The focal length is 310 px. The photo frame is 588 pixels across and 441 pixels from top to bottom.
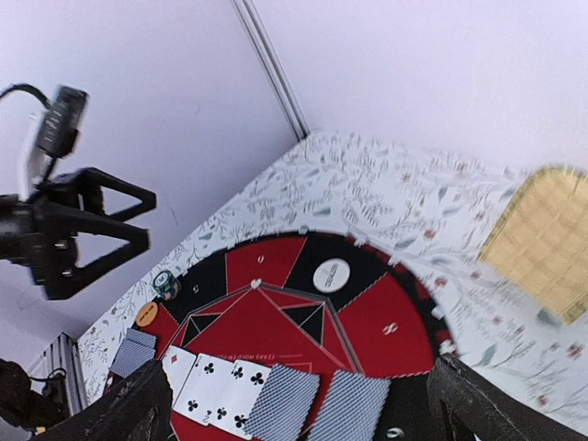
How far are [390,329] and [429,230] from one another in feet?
0.480

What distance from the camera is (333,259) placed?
40.5 centimetres

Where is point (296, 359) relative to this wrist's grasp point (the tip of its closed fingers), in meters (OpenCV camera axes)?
(0.000, 0.103, 0.227)

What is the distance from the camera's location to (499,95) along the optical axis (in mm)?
334

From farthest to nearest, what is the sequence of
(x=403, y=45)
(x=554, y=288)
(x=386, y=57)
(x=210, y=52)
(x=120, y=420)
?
(x=210, y=52)
(x=386, y=57)
(x=403, y=45)
(x=554, y=288)
(x=120, y=420)

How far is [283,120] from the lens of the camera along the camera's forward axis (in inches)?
28.40

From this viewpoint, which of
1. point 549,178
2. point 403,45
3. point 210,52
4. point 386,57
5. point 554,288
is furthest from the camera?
point 210,52

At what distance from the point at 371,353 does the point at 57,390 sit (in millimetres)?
536

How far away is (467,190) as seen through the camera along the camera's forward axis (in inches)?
15.80

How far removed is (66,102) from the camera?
0.572 ft

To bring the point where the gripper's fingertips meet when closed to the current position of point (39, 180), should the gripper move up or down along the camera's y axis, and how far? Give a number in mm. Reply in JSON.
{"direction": "up", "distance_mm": 82}

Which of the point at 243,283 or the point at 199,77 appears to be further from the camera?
the point at 199,77

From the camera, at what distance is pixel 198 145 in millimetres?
612

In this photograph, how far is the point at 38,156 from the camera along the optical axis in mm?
177

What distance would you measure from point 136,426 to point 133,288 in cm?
53.4

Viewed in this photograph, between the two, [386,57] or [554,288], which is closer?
[554,288]

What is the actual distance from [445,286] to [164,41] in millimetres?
609

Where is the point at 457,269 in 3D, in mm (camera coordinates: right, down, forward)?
(186, 59, 324)

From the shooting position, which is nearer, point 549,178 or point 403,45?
point 549,178

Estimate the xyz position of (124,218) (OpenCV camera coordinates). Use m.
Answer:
(-0.164, 0.000, 0.270)

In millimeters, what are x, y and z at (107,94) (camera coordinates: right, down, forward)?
(-337, -223, 464)

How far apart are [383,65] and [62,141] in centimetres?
45.4

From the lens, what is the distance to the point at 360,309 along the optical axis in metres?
0.337

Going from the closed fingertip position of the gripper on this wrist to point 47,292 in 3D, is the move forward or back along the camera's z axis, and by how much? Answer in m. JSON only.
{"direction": "forward", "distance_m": 0.071}

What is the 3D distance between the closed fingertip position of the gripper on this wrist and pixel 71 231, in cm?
17.0

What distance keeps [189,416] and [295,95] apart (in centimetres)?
65.2

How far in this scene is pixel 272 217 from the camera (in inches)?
20.76
